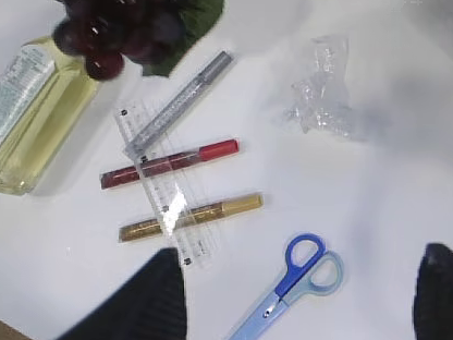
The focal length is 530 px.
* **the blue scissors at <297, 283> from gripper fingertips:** 0.326 meters
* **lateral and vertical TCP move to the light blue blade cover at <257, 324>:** Left: 0.028 meters, then down: 0.237 meters
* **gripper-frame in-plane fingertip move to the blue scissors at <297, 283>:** Right: 0.005 meters, then down: 0.208 meters
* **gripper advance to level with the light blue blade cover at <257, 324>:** 0.239 meters
